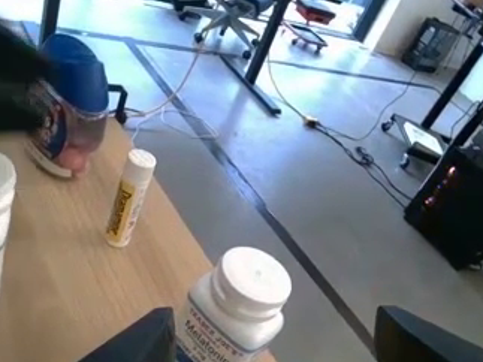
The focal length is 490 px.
Right now, the blue-lidded jar is 27.4 centimetres from the gripper tips.
Compared with the jaws, the thin yellow vial is off to the left.
The axial distance from the jaws to the thin yellow vial is 20.2 centimetres.
